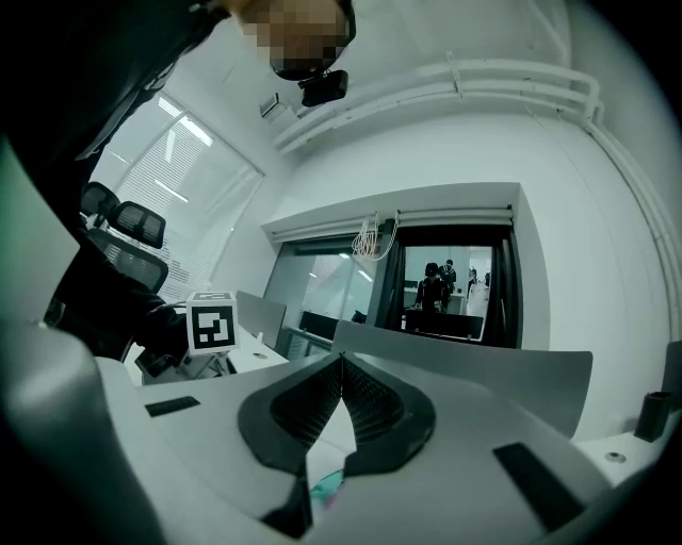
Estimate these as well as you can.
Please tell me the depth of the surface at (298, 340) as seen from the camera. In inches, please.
69.1 in
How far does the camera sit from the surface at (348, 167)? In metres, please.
1.225 m
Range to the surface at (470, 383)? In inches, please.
11.3 in
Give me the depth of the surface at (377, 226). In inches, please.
41.6 in
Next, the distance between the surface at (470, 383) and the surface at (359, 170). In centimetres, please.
137.4 cm
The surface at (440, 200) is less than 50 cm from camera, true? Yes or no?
no
